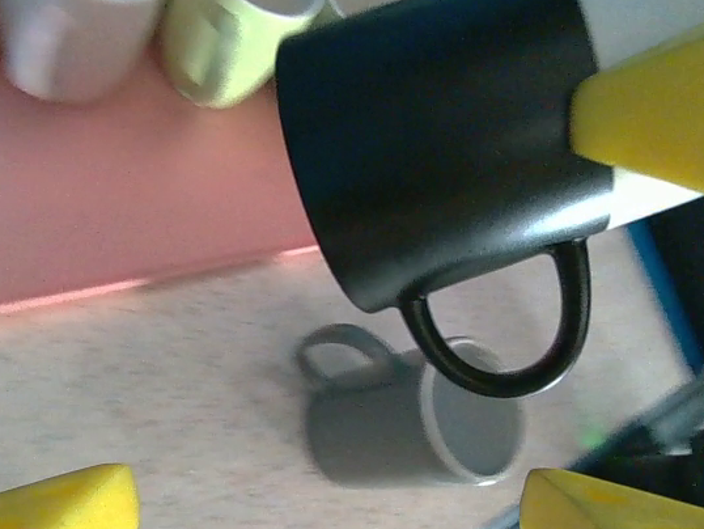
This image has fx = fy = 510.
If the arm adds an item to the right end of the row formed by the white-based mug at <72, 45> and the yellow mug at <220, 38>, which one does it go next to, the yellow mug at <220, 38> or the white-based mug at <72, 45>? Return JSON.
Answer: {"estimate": "the yellow mug"}
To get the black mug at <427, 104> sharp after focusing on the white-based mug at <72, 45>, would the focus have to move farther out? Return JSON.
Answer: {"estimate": "no"}
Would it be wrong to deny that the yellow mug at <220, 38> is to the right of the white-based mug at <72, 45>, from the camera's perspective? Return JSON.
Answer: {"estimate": "yes"}
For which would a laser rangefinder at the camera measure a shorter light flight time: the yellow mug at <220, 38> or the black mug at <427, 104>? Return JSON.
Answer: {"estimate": "the black mug"}
